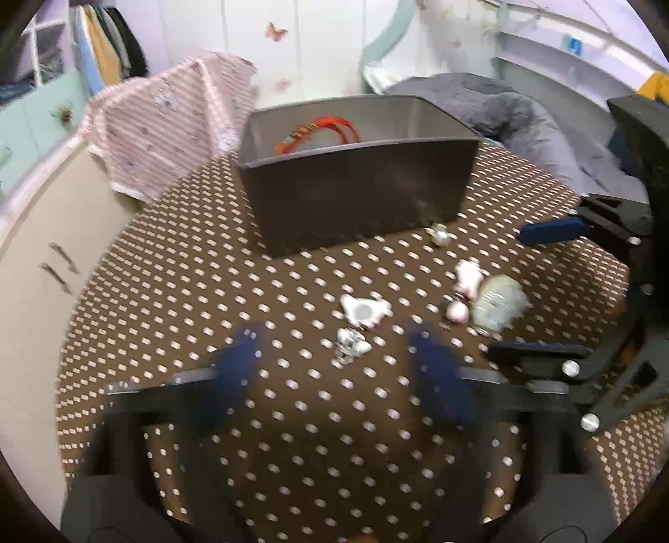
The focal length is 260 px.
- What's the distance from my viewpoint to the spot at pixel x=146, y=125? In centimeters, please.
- around 59.6 centimeters
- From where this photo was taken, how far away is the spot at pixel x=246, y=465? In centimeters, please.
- around 8.3 centimeters
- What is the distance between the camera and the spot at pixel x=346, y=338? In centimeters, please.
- around 12.3 centimeters
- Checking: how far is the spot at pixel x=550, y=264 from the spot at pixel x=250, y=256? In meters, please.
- around 0.218 meters
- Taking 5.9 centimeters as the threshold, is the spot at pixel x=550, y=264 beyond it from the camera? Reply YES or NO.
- YES
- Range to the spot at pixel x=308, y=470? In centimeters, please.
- around 8.3 centimeters
